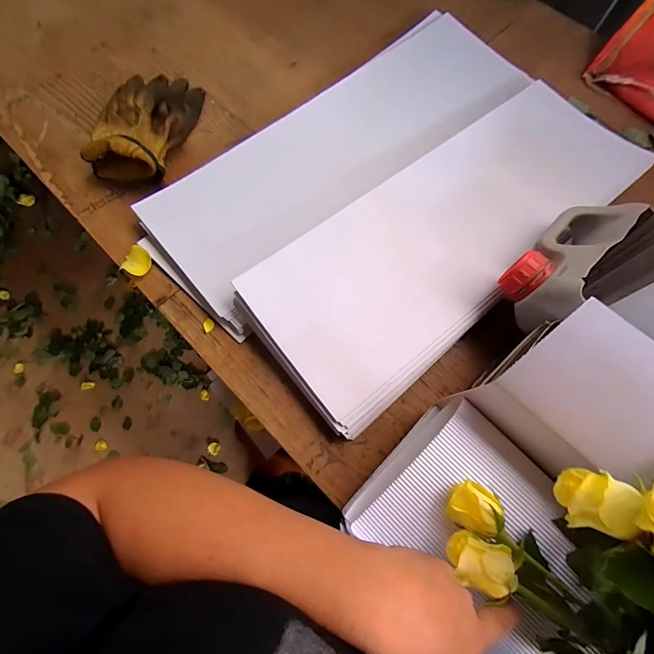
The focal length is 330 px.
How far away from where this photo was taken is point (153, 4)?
23.97 inches

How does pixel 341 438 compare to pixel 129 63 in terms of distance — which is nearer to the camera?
pixel 341 438

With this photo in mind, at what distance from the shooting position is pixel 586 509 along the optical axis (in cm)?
19.2

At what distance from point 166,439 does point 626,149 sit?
142.9 centimetres

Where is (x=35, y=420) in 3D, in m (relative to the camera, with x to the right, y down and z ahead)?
(-1.108, 0.355, 1.263)

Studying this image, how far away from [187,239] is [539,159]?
0.52 meters

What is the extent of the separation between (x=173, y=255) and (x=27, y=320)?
54.43 inches

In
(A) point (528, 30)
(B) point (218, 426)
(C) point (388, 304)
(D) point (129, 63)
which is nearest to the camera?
(C) point (388, 304)

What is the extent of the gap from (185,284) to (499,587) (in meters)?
0.45

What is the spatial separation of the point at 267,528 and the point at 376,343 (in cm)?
34.5

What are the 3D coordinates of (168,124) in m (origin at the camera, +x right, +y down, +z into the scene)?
(-0.222, -0.283, 0.464)

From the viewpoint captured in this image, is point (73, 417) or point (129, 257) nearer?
point (129, 257)

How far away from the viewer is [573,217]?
0.41 meters

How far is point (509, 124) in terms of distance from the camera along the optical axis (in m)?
0.50

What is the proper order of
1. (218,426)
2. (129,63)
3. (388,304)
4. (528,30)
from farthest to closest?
(218,426), (528,30), (129,63), (388,304)

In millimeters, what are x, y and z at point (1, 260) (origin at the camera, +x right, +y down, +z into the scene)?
(-1348, -277, 1374)

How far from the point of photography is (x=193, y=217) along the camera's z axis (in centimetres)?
42.5

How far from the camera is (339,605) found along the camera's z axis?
0.17 meters

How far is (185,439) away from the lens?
1210 mm

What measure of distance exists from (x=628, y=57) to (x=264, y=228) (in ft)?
2.40

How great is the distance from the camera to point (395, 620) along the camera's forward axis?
17.4 cm

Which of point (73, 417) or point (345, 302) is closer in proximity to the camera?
point (345, 302)

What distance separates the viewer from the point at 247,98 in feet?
1.81
